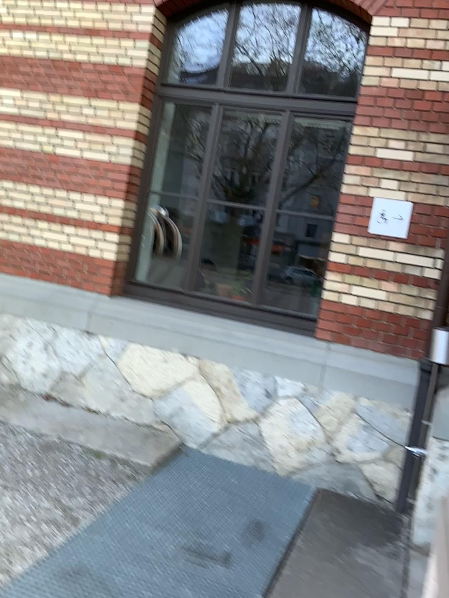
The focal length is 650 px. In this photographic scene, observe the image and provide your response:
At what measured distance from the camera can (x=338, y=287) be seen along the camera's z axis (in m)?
4.68

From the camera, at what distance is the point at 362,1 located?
15.0 feet

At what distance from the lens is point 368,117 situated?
4572 mm

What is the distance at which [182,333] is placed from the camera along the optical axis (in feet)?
16.2

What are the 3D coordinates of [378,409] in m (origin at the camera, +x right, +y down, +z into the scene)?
(1.05, 0.76, 4.54)

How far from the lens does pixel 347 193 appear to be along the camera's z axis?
4632 millimetres

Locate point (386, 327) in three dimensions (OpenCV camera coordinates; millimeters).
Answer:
(1136, 196, 4600)

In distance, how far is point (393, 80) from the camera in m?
4.51

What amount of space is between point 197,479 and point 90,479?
0.74m

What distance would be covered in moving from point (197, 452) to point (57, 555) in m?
1.86

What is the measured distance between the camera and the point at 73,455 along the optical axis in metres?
4.34

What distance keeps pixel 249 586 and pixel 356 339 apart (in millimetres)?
2012

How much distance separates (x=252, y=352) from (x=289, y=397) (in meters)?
0.42

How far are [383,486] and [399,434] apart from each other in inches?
14.8

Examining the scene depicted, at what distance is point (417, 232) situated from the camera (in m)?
4.48

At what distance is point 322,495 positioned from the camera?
4.46 meters

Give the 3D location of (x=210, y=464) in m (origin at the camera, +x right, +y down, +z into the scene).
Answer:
(-0.11, 1.18, 4.73)
